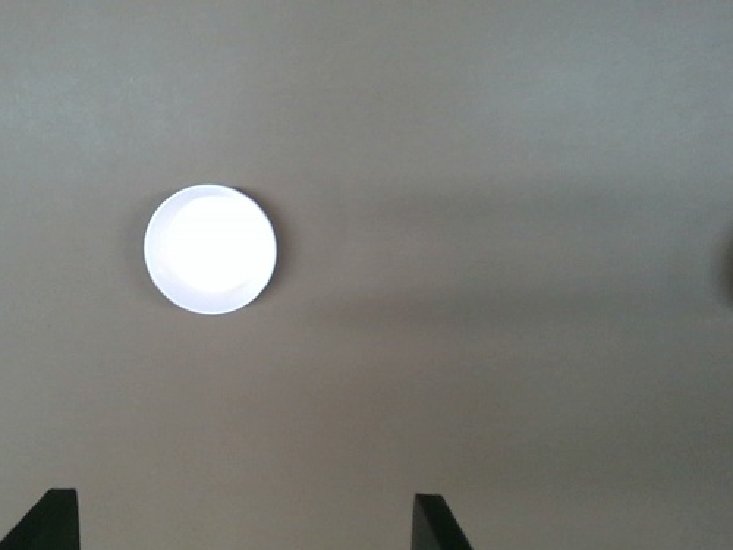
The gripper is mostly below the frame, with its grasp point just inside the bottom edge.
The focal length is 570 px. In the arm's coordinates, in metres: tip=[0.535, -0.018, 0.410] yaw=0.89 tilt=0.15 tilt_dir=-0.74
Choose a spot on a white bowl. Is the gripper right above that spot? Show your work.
White bowl: pixel (210, 248)
Spot straight below the gripper: (275, 276)
Offset right in the image ≈ -0.062 m
Offset up in the image ≈ 0.029 m
Image right, in the arm's axes = (cos(yaw), sin(yaw)) = (cos(0.89), sin(0.89)) = (0.629, 0.777)
Image up, in the arm's axes = (-sin(yaw), cos(yaw)) = (-0.777, 0.629)
Move = offset right · image right + offset up · image up = -0.062 · (0.629, 0.777) + 0.029 · (-0.777, 0.629) = (-0.062, -0.030) m
New position = tip + move = (0.535, -0.018) + (-0.062, -0.030) = (0.473, -0.048) m
Distance to move = √((-0.062)² + (-0.030)²) = 0.069 m
Lined up (within 0.02 m)? 0.069 ≥ 0.02, so no
